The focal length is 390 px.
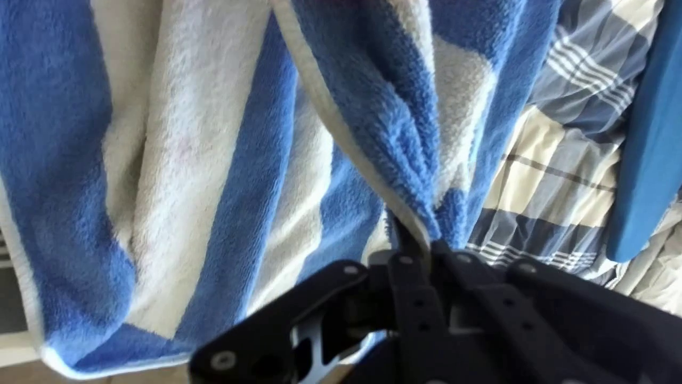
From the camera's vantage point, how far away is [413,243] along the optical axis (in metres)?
0.141

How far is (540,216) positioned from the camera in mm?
635

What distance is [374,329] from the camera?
126 millimetres

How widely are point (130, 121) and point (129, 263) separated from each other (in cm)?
9.6

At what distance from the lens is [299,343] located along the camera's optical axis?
0.096 m

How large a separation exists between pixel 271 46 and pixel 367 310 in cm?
19.5

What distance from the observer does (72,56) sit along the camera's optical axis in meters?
0.224

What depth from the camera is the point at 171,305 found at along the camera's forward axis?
1.040 feet

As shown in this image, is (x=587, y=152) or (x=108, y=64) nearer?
(x=108, y=64)

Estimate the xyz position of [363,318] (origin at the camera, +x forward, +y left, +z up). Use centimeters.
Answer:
(12.2, -0.6, -3.9)

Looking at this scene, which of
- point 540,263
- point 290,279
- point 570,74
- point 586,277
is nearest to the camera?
point 540,263

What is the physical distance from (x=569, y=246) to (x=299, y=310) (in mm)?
774

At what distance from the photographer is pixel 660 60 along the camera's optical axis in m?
0.538

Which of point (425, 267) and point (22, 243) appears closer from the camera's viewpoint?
point (425, 267)

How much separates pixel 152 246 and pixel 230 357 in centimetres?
21.5

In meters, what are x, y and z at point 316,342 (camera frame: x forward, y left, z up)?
(0.106, 0.007, -0.040)

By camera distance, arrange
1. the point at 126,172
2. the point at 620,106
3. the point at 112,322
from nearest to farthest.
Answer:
the point at 126,172
the point at 112,322
the point at 620,106

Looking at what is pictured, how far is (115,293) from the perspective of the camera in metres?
0.269

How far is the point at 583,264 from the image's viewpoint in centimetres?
81.4

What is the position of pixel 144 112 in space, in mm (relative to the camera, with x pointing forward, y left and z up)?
(247, 126, 52)

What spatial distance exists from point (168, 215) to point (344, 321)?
0.191m

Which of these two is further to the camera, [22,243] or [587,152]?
[587,152]

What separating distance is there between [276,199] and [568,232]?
0.619 metres
